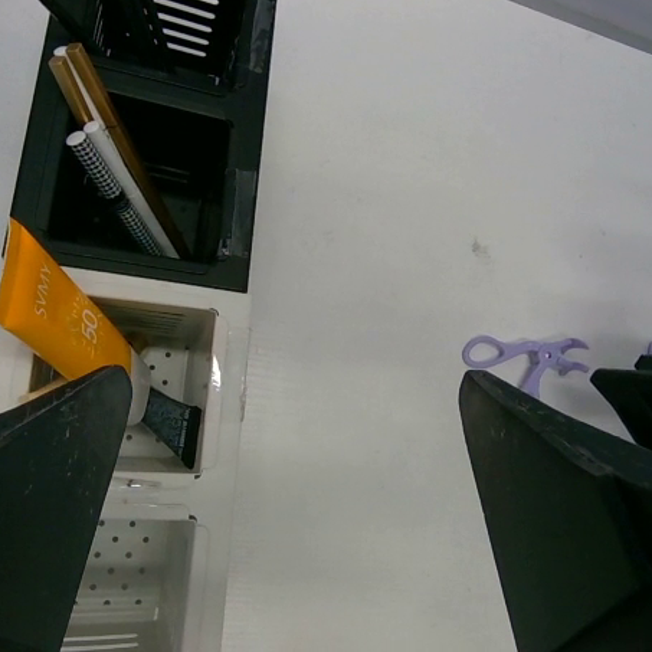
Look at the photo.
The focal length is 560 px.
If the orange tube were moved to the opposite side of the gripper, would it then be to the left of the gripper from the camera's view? no
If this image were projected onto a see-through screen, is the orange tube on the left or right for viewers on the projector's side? left
